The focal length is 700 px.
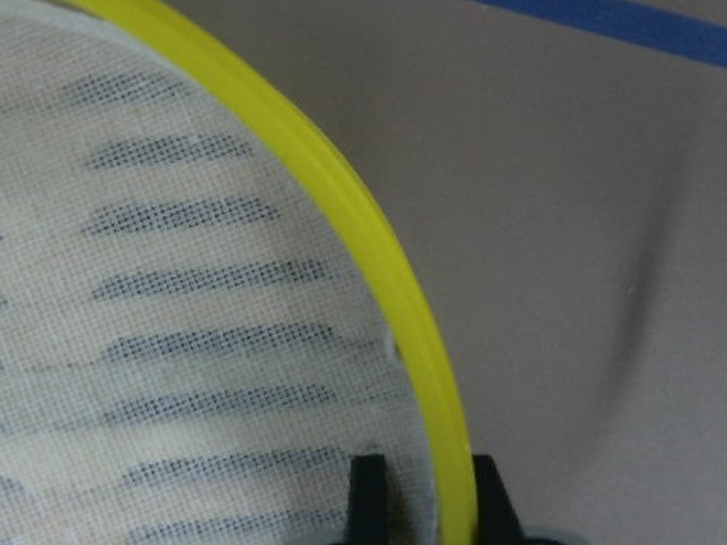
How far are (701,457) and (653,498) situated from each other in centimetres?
1.7

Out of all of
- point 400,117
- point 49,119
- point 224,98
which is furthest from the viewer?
point 400,117

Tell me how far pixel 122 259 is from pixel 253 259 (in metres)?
0.028

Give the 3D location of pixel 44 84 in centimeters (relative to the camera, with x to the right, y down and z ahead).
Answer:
(-6.6, -3.9, 14.5)

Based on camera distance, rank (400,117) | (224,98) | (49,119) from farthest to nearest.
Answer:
(400,117), (49,119), (224,98)

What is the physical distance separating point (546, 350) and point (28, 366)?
0.401 feet

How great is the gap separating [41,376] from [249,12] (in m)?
0.096

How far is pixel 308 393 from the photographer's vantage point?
15.8 cm

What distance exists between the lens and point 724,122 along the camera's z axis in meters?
0.174

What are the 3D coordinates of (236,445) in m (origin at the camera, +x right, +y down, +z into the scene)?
(-0.028, 0.039, 0.161)

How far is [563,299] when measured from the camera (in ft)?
0.584

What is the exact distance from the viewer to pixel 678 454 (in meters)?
0.184

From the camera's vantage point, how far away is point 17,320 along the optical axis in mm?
156

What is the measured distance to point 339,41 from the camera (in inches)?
6.65

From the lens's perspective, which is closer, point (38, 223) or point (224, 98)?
point (224, 98)

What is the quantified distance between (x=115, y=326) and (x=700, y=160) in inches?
5.75

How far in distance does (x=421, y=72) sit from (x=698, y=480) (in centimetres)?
12.7

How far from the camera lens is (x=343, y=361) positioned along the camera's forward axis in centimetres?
15.6

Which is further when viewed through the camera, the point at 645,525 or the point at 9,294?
the point at 645,525

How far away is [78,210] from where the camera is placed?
0.500 feet

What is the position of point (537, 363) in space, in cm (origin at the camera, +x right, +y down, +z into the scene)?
(4.4, 2.3, 18.0)

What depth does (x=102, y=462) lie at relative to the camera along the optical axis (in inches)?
6.30

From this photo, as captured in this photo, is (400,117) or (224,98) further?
(400,117)
